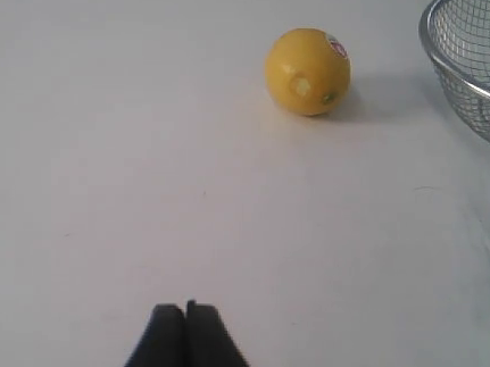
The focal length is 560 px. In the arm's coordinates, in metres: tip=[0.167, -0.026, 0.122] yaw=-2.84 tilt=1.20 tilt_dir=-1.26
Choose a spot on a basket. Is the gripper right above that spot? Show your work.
Basket: pixel (480, 31)
Spot straight below the gripper: below the picture
Gap right in the picture ≈ 0.214 m
Gap up in the picture ≈ 0.317 m
Picture right, in the arm's axes = (cos(yaw), sin(yaw)) = (cos(-2.84), sin(-2.84)) = (-0.955, -0.297)
Picture up, in the arm's axes = (-sin(yaw), cos(yaw)) = (0.297, -0.955)
Move = gap right × picture right + gap up × picture up = 0.214 × (-0.955, -0.297) + 0.317 × (0.297, -0.955) = (-0.110, -0.366) m
Target = tip + move = (0.167, -0.026) + (-0.110, -0.366) = (0.057, -0.392) m
Length of the move = √((-0.110)² + (-0.366)²) = 0.382 m
Lined up (within 0.02 m)? 0.382 ≥ 0.02, so no
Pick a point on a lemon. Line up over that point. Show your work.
Lemon: pixel (306, 65)
Spot straight below the gripper: below the picture
Gap right in the picture ≈ 0.079 m
Gap up in the picture ≈ 0.262 m
Picture right, in the arm's axes = (cos(yaw), sin(yaw)) = (cos(-2.84), sin(-2.84)) = (-0.955, -0.297)
Picture up, in the arm's axes = (-sin(yaw), cos(yaw)) = (0.297, -0.955)
Move = gap right × picture right + gap up × picture up = 0.079 × (-0.955, -0.297) + 0.262 × (0.297, -0.955) = (0.002, -0.274) m
Target = tip + move = (0.167, -0.026) + (0.002, -0.274) = (0.169, -0.300) m
Length of the move = √(0.002² + (-0.274)²) = 0.274 m
Lined up before moving (within 0.02 m)? 0.274 ≥ 0.02, so no
